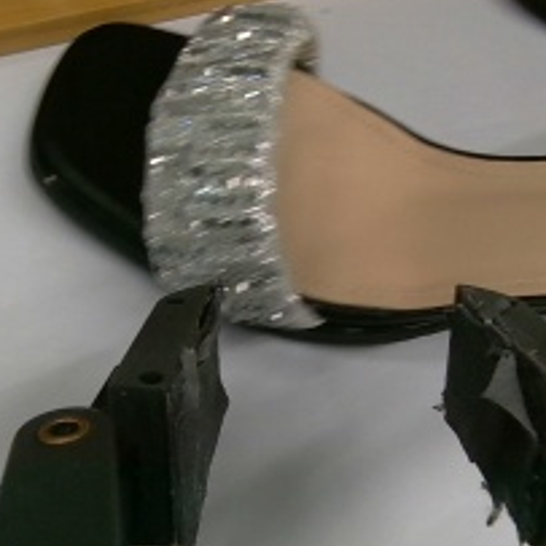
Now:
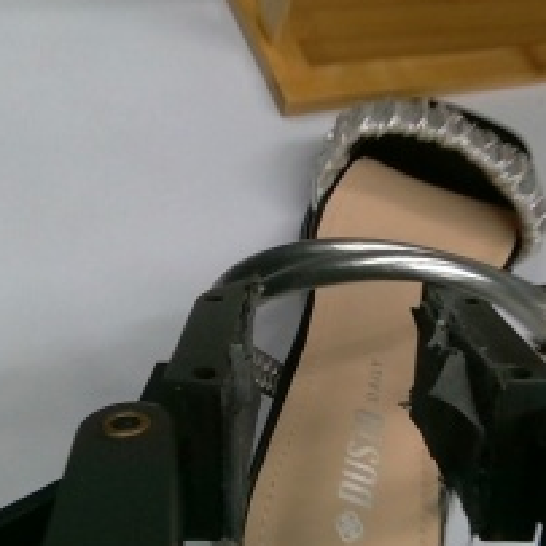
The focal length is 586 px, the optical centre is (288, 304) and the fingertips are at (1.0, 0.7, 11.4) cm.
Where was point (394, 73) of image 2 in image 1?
out of view
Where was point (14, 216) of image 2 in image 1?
out of view
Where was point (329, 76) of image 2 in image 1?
out of view
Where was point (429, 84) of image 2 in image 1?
[135, 2]
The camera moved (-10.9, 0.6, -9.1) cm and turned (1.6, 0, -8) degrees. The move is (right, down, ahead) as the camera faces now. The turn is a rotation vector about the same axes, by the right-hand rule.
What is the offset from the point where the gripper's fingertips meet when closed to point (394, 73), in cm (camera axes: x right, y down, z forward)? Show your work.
In image 1: out of view, so can't triangulate
Depth by eye ≈ 28.9 cm
Right of the camera = (x - centre x) * depth / focal length = (394 - 288) * 28.9 / 586 = 5.2 cm
Down from the camera = (y - centre y) * depth / focal length = (73 - 304) * 28.9 / 586 = -11.4 cm
From the fingertips = (right, down, depth) - fingertips = (5.2, -11.4, 28.9) - (1.0, 0.7, 11.4) = (4.2, -12.1, 17.5) cm
Would the fingertips close on that exact spot? no
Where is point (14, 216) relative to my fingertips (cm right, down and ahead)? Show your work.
In image 1: out of view, so can't triangulate
Depth by eye ≈ 22.0 cm
Right of the camera = (x - centre x) * depth / focal length = (14 - 288) * 22.0 / 586 = -10.3 cm
Down from the camera = (y - centre y) * depth / focal length = (216 - 304) * 22.0 / 586 = -3.3 cm
From the fingertips = (right, down, depth) - fingertips = (-10.3, -3.3, 22.0) - (1.0, 0.7, 11.4) = (-11.3, -4.0, 10.6) cm
Would the fingertips close on that exact spot? no
